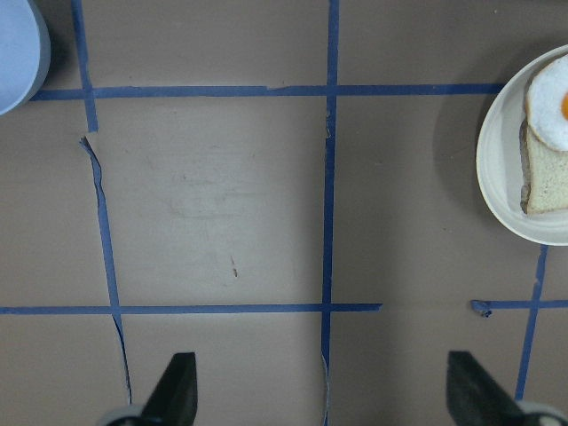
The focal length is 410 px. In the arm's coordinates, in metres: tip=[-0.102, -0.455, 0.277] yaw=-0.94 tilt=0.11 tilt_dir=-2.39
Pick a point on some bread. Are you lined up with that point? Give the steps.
Bread: pixel (545, 164)
Spot straight below the gripper: (295, 208)
Gap right in the image: about 0.246 m
Gap up in the image: about 0.044 m
Image right, in the arm's axes = (cos(yaw), sin(yaw)) = (cos(-0.94), sin(-0.94)) = (0.590, -0.808)
Image up, in the arm's axes = (-sin(yaw), cos(yaw)) = (0.808, 0.590)
Move = gap right * image right + gap up * image up = 0.246 * (0.590, -0.808) + 0.044 * (0.808, 0.590) = (0.181, -0.173) m
New position = tip + move = (-0.102, -0.455) + (0.181, -0.173) = (0.079, -0.628) m
Length of the move = sqrt(0.181^2 + (-0.173)^2) = 0.250 m
Lined up (within 0.02 m)? 0.250 >= 0.02, so no
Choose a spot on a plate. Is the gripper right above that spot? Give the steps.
Plate: pixel (500, 172)
Spot straight below the gripper: (295, 208)
Gap right in the image: about 0.208 m
Gap up in the image: about 0.035 m
Image right, in the arm's axes = (cos(yaw), sin(yaw)) = (cos(-0.94), sin(-0.94)) = (0.590, -0.808)
Image up, in the arm's axes = (-sin(yaw), cos(yaw)) = (0.808, 0.590)
Move = gap right * image right + gap up * image up = 0.208 * (0.590, -0.808) + 0.035 * (0.808, 0.590) = (0.151, -0.147) m
New position = tip + move = (-0.102, -0.455) + (0.151, -0.147) = (0.049, -0.602) m
Length of the move = sqrt(0.151^2 + (-0.147)^2) = 0.211 m
Lined up (within 0.02 m)? 0.211 >= 0.02, so no
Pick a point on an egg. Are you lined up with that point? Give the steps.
Egg: pixel (547, 95)
Spot straight below the gripper: (295, 208)
Gap right in the image: about 0.233 m
Gap up in the image: about 0.109 m
Image right, in the arm's axes = (cos(yaw), sin(yaw)) = (cos(-0.94), sin(-0.94)) = (0.590, -0.808)
Image up, in the arm's axes = (-sin(yaw), cos(yaw)) = (0.808, 0.590)
Move = gap right * image right + gap up * image up = 0.233 * (0.590, -0.808) + 0.109 * (0.808, 0.590) = (0.226, -0.124) m
New position = tip + move = (-0.102, -0.455) + (0.226, -0.124) = (0.124, -0.579) m
Length of the move = sqrt(0.226^2 + (-0.124)^2) = 0.258 m
Lined up (within 0.02 m)? 0.258 >= 0.02, so no
